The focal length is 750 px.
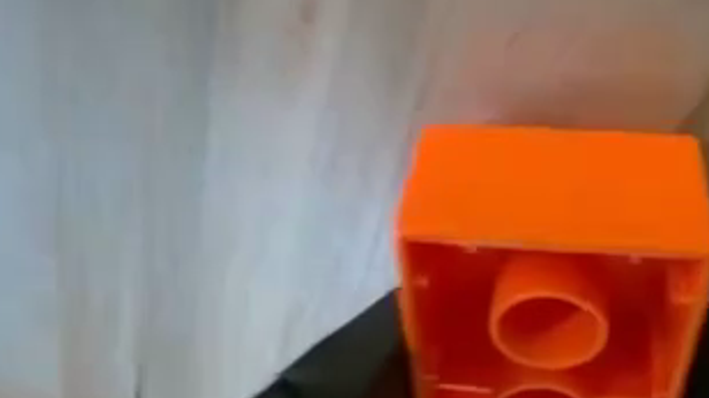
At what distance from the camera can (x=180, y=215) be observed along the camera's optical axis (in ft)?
0.367

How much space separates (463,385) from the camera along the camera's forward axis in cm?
8.6

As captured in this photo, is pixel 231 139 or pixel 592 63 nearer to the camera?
pixel 592 63

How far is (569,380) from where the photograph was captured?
0.082 metres

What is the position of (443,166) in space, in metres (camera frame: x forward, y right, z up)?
(0.080, 0.010, 0.003)

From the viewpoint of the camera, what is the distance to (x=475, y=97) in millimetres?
87

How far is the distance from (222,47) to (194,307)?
0.160 ft

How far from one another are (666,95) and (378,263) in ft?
0.155

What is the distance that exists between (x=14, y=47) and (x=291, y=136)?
0.116 ft

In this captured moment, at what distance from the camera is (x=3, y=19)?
0.097 metres

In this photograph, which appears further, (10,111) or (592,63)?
(10,111)

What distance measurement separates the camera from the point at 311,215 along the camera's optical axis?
4.15 inches

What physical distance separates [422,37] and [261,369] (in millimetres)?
71

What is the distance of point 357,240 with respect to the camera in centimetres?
10.6

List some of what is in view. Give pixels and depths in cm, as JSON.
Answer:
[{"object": "red-orange brick", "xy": [551, 339], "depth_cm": 7.9}]

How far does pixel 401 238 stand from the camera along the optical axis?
2.88 inches

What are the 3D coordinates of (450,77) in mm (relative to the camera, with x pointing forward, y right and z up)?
(86, 11, 14)

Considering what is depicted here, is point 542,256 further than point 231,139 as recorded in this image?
No
